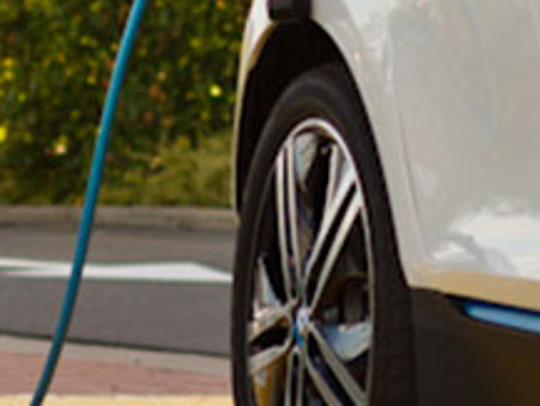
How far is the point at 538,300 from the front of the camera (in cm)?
453

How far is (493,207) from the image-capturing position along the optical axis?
15.3ft

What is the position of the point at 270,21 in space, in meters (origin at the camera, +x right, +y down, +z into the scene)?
(0.00, -0.28, 5.65)

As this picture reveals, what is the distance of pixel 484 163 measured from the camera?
185 inches

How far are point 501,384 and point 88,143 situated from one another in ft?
70.6

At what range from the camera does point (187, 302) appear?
1509 centimetres

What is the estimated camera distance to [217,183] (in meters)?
23.8

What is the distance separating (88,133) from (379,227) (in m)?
20.8

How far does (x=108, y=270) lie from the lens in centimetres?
1718

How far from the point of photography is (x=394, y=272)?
16.5ft

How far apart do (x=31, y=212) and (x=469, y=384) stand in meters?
19.6

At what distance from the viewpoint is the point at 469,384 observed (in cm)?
475

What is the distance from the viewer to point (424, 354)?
193 inches

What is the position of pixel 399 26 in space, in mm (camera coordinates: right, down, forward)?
(177, -242, 5016)

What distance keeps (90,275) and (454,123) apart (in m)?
12.1

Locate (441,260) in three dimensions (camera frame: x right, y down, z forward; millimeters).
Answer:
(226, 75, 4835)

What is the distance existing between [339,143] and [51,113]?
2101cm

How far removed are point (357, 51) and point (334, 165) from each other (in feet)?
0.67
